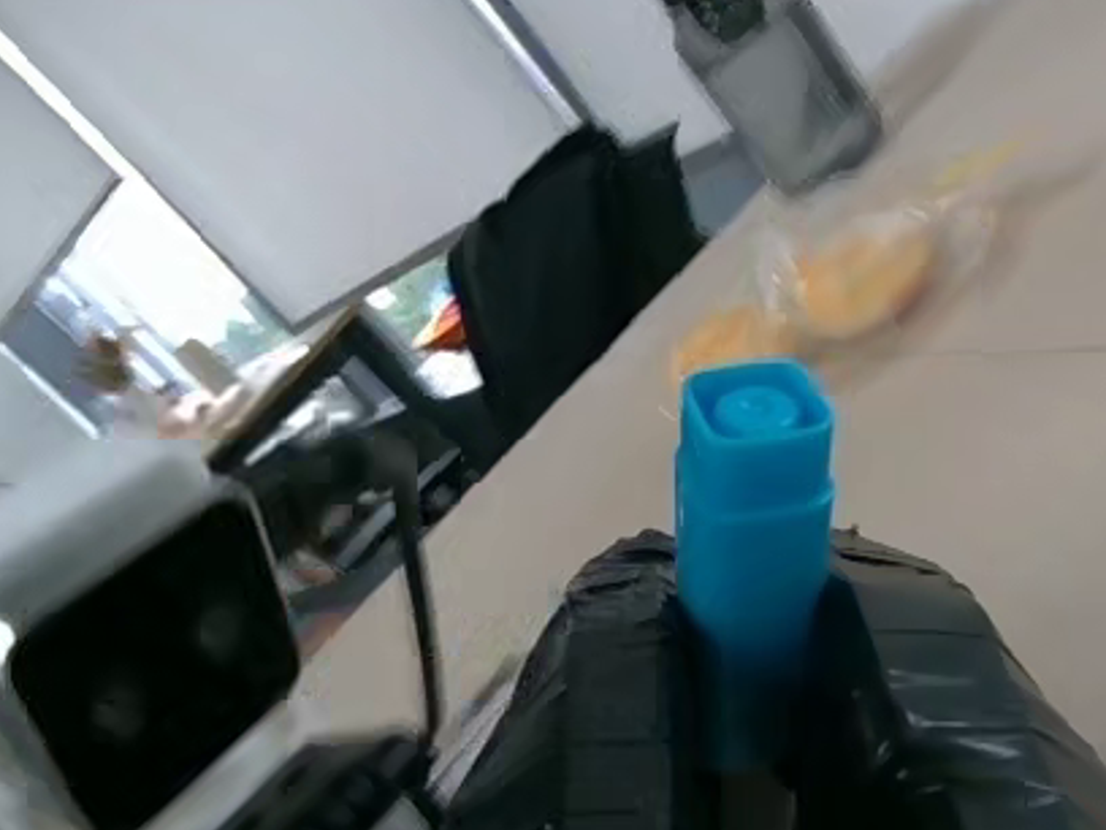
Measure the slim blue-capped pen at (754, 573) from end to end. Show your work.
True size: about 3.1 cm
Edges: (754, 362), (754, 768)
Size in the image = 768 - 362 = 406 px
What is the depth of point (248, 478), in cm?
15.9
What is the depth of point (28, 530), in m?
0.14
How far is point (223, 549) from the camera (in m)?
0.15
